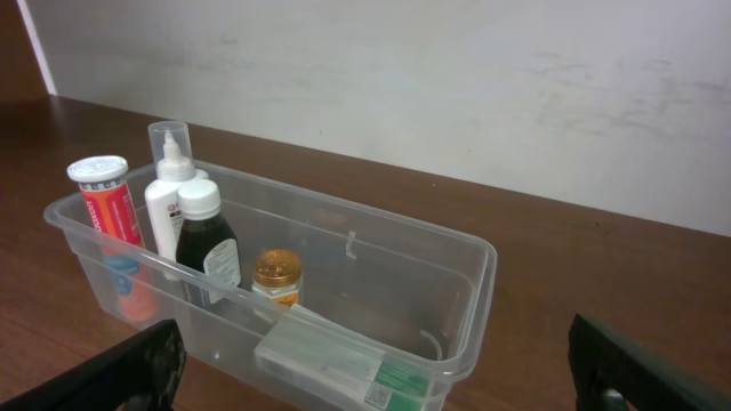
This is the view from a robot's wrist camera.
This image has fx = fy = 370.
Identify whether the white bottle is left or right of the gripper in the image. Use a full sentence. With respect to the fingers, the white bottle is located on the left.
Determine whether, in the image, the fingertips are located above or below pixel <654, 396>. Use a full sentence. In the image, the fingertips are above pixel <654, 396>.
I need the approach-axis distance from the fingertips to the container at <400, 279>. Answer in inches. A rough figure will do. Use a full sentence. In the pointing direction, the distance still to close between the jaws and the container at <400, 279> is 7 in.
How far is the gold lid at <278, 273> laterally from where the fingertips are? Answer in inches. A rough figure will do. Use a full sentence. In the left-right direction, the gold lid at <278, 273> is displaced from the claw by 3 in to the left.
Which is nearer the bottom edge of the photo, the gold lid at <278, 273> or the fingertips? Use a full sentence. The fingertips are nearer the bottom of the photo than the gold lid at <278, 273>.
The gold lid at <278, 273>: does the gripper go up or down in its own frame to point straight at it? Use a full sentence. In gripper coordinates, the vertical direction toward the gold lid at <278, 273> is down.
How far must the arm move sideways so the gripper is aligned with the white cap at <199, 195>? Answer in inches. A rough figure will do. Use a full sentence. The sideways correction needed to align the end effector with the white cap at <199, 195> is 5 in to the left.
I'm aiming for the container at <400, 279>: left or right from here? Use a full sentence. Compared with the jaws, the container at <400, 279> is off to the right.
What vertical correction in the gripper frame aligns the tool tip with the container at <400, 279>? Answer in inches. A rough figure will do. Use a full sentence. The TCP, moving up or down in the gripper frame to center on the container at <400, 279>, needs to go 4 in down.
